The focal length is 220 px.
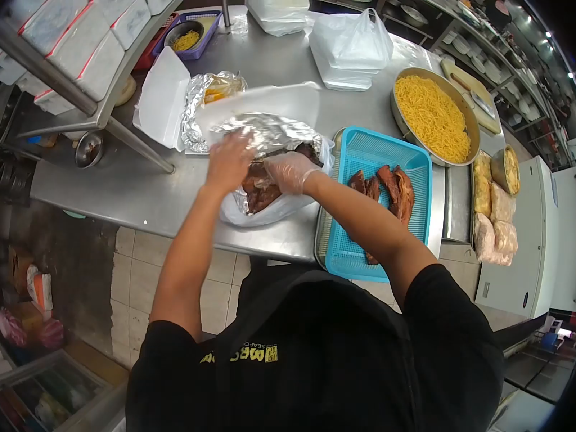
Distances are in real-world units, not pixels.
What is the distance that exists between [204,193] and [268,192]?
182 mm

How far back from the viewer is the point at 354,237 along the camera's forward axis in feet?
1.300

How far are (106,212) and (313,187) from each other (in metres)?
0.670

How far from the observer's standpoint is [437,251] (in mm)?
651

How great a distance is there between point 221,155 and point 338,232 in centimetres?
32.6

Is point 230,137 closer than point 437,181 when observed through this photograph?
Yes

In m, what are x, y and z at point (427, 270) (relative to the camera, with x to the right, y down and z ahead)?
(0.198, 0.074, 0.259)

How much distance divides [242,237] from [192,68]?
683 mm

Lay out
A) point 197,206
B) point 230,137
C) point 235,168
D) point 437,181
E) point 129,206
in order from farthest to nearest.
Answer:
point 437,181 → point 129,206 → point 230,137 → point 235,168 → point 197,206

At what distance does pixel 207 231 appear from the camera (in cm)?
39.9

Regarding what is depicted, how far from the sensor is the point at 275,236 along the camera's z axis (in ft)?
2.046

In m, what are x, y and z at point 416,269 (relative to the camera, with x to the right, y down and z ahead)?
(0.182, 0.073, 0.267)

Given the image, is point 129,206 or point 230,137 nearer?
point 230,137

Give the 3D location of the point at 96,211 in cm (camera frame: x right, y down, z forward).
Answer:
(-66.0, -2.2, 55.2)

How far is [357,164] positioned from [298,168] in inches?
10.63

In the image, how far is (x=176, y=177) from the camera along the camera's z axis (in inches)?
23.61

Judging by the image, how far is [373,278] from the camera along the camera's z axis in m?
0.518

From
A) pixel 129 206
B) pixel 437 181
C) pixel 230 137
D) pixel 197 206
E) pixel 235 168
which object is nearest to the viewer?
pixel 197 206

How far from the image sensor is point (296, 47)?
694 millimetres

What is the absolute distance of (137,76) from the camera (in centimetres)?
59.0

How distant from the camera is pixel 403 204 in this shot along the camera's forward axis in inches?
23.90

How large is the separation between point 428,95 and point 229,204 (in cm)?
88.0
